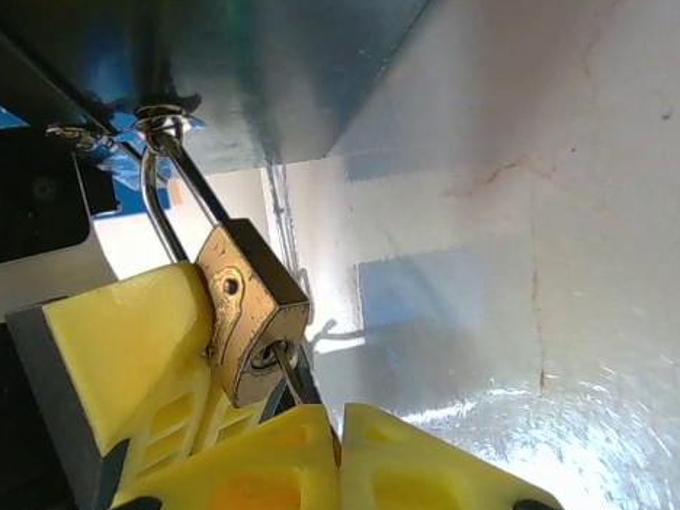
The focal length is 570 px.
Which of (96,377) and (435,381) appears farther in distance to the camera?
(435,381)

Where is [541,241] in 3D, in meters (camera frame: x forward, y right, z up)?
(0.084, 0.029, 0.002)

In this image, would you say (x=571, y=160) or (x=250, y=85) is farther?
(x=250, y=85)

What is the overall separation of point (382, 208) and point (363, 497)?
113 mm

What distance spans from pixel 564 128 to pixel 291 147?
154 mm

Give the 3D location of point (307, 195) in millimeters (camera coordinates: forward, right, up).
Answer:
(339, -19, 36)

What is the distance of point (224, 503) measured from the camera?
71 millimetres

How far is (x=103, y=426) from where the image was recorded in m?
0.112

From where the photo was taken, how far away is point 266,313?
0.336ft

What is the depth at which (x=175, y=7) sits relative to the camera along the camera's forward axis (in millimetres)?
85

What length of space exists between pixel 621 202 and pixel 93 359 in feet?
0.328

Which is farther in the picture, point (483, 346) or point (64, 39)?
point (483, 346)

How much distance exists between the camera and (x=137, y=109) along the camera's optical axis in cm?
12.8

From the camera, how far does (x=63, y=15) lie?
8.0 centimetres

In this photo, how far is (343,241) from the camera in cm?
24.3

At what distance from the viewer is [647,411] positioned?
2.65 inches
